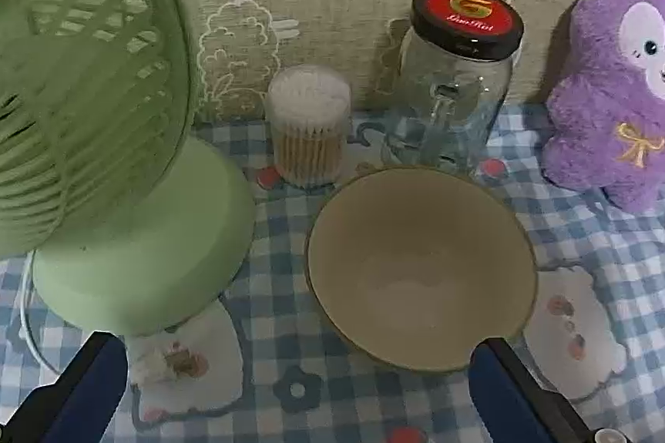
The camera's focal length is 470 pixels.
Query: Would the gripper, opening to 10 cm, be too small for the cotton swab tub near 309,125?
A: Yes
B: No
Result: B
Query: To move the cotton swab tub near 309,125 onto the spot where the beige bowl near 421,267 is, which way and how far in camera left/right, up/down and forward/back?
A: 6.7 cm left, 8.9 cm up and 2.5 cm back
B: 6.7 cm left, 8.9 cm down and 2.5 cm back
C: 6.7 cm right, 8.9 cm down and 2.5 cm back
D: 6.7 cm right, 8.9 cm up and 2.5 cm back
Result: C
